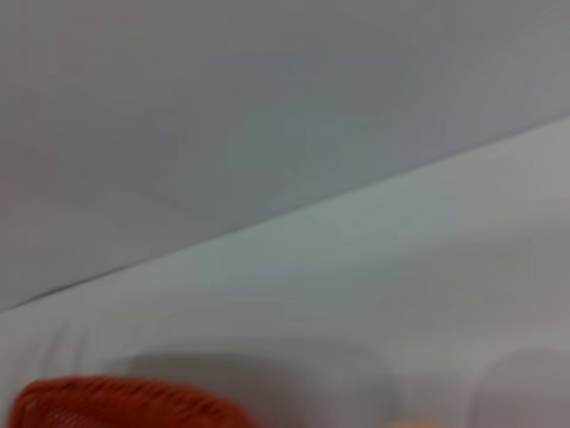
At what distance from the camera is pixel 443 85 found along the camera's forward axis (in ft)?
0.949

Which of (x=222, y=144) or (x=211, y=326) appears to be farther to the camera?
(x=211, y=326)

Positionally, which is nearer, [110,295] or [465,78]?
[465,78]

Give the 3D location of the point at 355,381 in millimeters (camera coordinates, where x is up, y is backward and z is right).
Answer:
(-110, -360, 43)

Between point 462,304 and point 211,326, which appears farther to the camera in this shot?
point 211,326

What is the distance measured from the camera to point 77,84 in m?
0.276

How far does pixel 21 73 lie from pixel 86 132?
0.177ft

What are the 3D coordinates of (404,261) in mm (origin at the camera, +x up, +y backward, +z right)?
(-31, -364, 77)

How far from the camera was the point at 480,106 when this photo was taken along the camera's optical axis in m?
0.309

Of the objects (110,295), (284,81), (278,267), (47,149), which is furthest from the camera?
(110,295)

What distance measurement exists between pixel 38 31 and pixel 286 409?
11.15 inches

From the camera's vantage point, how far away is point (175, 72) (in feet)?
0.880

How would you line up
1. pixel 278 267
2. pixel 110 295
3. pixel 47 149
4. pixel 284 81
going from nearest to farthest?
1. pixel 284 81
2. pixel 47 149
3. pixel 278 267
4. pixel 110 295

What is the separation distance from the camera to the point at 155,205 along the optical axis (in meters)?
0.406

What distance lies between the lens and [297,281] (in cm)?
41.3

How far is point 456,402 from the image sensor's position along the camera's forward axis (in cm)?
31.7

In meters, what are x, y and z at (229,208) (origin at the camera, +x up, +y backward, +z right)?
(0.005, -0.416, -0.048)

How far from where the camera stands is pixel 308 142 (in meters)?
0.333

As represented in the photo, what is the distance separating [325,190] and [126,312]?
0.256 metres

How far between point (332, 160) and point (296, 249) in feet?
0.310

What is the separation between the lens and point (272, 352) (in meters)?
0.406

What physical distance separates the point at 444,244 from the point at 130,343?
1.042 feet

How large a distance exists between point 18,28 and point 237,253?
261 mm
